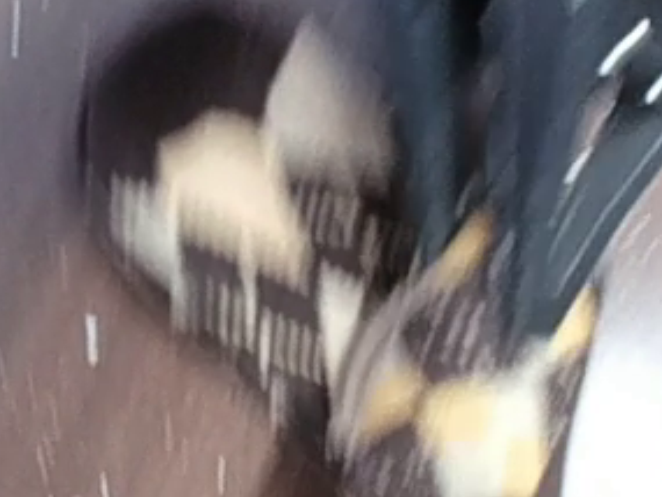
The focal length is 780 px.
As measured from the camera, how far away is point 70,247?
19.5 cm

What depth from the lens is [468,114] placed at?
0.530 ft

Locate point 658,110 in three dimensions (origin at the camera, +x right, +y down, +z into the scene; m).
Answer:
(0.070, -0.028, 0.154)

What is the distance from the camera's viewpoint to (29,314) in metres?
0.19

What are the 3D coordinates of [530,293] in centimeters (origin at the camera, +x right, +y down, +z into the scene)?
(3.8, 0.9, 14.7)

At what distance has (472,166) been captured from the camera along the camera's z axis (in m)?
0.16

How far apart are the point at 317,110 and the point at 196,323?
0.06 m

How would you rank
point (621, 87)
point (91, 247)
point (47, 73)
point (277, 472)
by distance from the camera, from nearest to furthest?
1. point (621, 87)
2. point (277, 472)
3. point (91, 247)
4. point (47, 73)

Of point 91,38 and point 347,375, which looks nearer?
point 347,375

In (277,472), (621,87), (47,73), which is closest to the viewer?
(621,87)

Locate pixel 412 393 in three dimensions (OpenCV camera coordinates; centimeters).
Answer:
(1.5, 2.7, 14.5)

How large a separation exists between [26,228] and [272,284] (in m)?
0.07

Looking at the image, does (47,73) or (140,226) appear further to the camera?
(47,73)

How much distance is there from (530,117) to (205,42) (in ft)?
0.35

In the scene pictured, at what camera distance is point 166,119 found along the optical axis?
0.20 meters

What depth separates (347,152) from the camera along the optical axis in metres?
0.19

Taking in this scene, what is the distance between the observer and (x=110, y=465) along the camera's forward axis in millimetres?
171

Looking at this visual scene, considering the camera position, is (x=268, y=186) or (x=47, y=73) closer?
(x=268, y=186)

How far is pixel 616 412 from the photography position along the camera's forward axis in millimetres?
184

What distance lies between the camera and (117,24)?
0.23m

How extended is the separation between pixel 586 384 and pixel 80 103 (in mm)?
158

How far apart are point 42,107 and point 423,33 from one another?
120 mm

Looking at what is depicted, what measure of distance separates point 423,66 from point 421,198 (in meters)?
0.03
